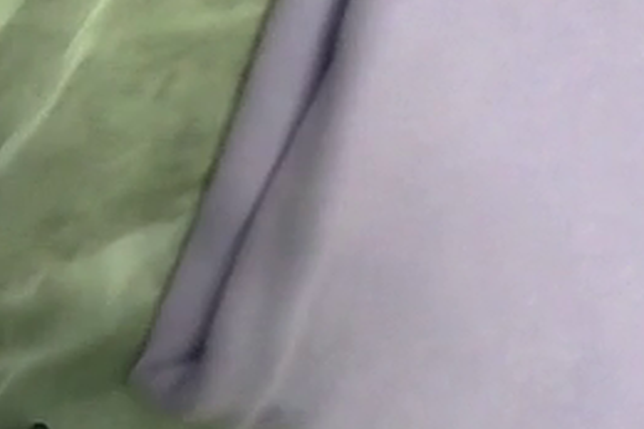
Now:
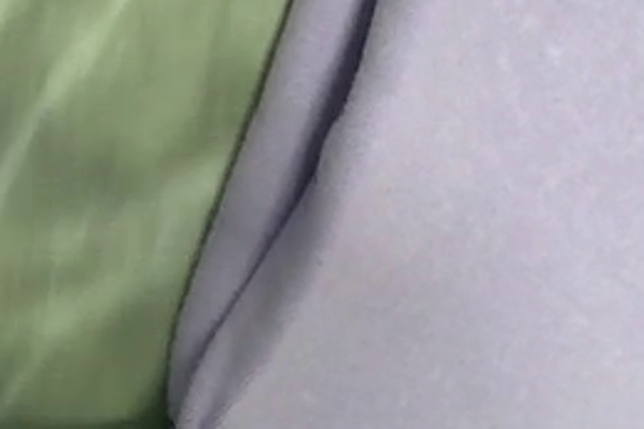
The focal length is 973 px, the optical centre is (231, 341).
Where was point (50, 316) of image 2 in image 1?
[9, 364]
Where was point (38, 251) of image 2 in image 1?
out of view
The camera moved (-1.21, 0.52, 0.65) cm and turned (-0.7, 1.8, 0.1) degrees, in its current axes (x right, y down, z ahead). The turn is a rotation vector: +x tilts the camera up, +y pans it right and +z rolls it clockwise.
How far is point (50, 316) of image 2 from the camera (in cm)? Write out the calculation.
Same point in image 1: (9, 364)
Lens distortion: small
Corrected for the turn = (9, 364) rotated by (0.7, -1.8, -0.1) degrees = (-23, 353)
Shift in x = -23 - 50 = -73 px
Pixels from centre = -23 - 231 = -254 px
Depth = (focal length × move right - pixels from centre × move ahead) / shift = (973 × (-1.21) - (-254) × 0.65) / (-73) = (-1177.33 - (-165.1)) / (-73) = -1012.23 / (-73) = 13.9 cm
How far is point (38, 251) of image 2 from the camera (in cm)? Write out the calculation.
Same point in image 1: out of view, so can't triangulate
Depth ≈ 13.2 cm
